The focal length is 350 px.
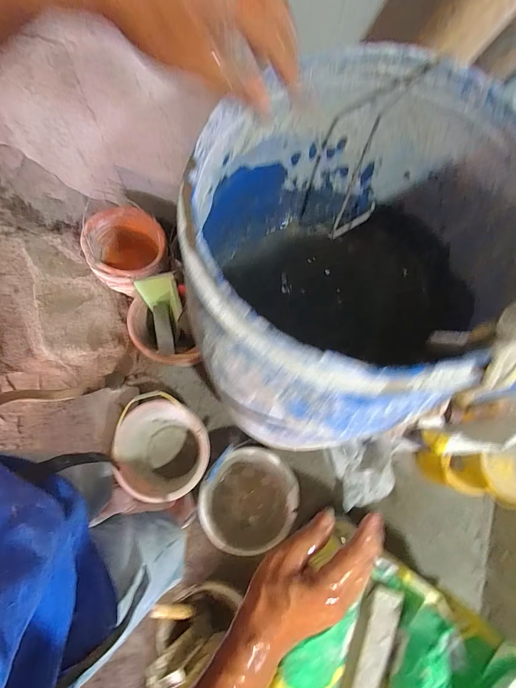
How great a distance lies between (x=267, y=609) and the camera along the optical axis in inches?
10.71

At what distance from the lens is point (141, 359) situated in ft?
4.159

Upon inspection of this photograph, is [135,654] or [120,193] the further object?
[120,193]

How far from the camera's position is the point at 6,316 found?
126.0 cm

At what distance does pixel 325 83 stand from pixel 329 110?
5.1 centimetres

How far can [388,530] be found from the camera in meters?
1.097

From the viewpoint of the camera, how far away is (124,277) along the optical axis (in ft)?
3.726

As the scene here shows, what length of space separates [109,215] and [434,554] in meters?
1.579

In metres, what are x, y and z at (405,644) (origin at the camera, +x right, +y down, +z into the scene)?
(0.270, 0.553, 0.586)

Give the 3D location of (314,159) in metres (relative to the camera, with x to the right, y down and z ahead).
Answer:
(0.097, -0.313, 0.643)

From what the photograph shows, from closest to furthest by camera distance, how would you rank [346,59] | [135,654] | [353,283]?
[346,59], [353,283], [135,654]

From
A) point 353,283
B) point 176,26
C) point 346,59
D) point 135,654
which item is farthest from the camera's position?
point 135,654

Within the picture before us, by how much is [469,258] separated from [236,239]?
0.431m

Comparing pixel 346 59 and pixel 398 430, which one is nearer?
pixel 346 59

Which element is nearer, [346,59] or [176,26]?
[176,26]

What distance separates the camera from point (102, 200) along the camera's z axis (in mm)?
1367

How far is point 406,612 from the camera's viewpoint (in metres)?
0.601

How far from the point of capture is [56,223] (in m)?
1.398

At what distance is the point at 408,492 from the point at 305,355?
1114 mm

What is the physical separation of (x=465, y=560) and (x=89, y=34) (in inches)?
67.98

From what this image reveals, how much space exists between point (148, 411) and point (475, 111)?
38.47 inches

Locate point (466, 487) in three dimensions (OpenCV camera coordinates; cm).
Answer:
(60.3, 42.1, 97.9)

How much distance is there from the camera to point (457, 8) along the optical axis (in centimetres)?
50.0
